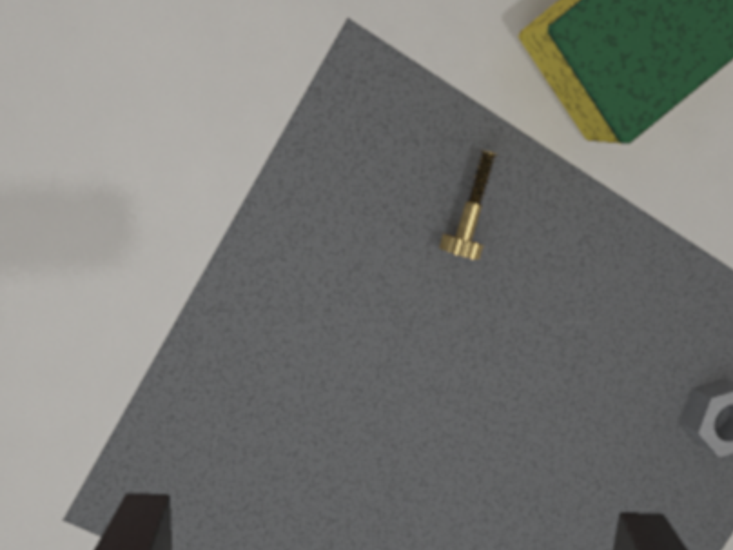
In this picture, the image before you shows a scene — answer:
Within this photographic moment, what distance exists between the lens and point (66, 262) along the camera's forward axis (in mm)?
381

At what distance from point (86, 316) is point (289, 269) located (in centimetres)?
9.2

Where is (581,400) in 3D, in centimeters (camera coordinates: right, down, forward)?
(10.7, 6.2, 44.4)

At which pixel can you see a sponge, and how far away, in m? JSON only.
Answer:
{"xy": [657, 19], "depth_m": 0.375}

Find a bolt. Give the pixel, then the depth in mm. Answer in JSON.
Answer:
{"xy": [470, 215], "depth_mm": 400}

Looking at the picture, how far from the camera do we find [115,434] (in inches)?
15.68

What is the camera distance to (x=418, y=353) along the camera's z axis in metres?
0.42

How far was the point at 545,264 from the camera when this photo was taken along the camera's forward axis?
0.43 m

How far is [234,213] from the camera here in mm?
392

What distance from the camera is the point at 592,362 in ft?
1.45

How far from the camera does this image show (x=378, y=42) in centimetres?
39.1

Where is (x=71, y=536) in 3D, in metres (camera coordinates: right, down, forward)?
(-0.136, 0.120, 0.403)

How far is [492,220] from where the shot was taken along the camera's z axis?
1.368 feet
